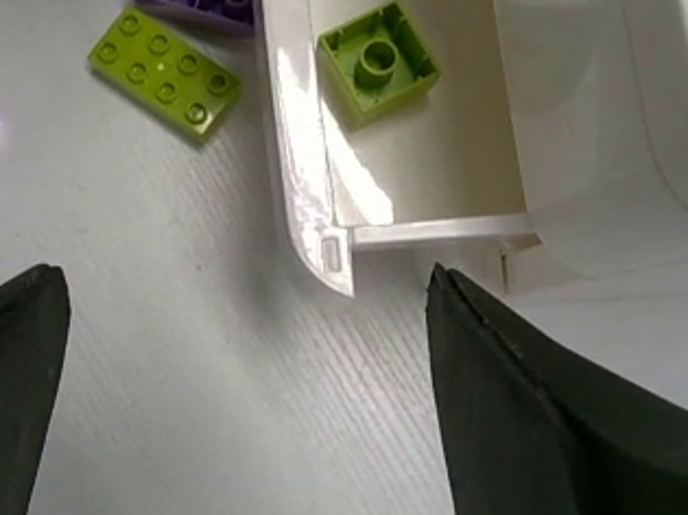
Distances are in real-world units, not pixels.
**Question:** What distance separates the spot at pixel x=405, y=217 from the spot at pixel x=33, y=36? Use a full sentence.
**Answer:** The distance separating the spot at pixel x=405, y=217 and the spot at pixel x=33, y=36 is roughly 20.6cm.

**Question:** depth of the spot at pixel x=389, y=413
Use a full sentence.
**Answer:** The range from the camera to the spot at pixel x=389, y=413 is 38.6cm.

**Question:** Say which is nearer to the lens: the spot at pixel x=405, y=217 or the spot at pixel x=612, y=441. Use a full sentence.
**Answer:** Of the spot at pixel x=405, y=217 and the spot at pixel x=612, y=441, nearest the camera position is the spot at pixel x=612, y=441.

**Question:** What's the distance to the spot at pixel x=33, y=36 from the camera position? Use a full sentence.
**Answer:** The camera is separated from the spot at pixel x=33, y=36 by 38.5cm.

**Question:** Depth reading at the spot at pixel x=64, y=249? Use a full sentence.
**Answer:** The scene depth at the spot at pixel x=64, y=249 is 37.6cm.

